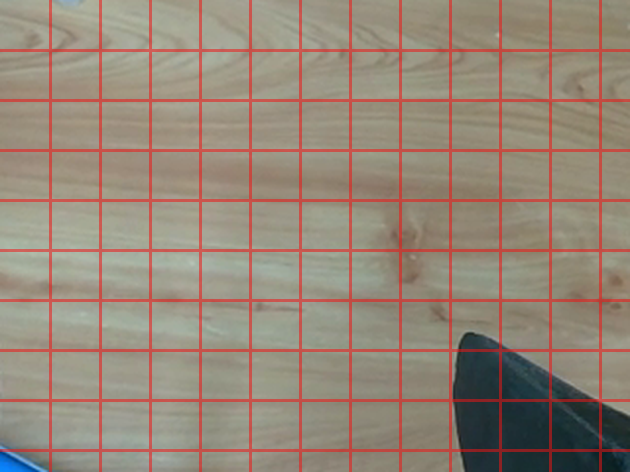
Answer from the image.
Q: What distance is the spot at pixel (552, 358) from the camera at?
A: 36.6 centimeters
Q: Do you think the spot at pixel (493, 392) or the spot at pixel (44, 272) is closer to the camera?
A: The spot at pixel (493, 392)
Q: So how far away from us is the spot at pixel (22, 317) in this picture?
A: 35.6 centimeters
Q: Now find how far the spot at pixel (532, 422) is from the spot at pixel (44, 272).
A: 29.0 centimeters
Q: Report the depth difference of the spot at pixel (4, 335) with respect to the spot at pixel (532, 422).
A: 24.0 centimeters
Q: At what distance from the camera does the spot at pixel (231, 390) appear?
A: 35.3 centimeters
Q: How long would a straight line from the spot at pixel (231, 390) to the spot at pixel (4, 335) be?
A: 10.0 centimeters
